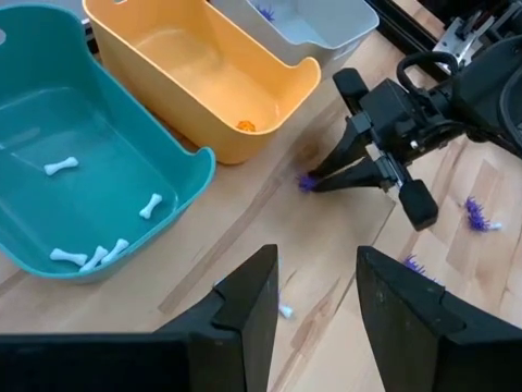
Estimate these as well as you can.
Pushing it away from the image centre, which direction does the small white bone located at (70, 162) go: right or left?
Left
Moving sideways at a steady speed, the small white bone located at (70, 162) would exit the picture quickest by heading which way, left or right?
Left
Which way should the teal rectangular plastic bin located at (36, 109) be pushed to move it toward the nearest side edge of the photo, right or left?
Left
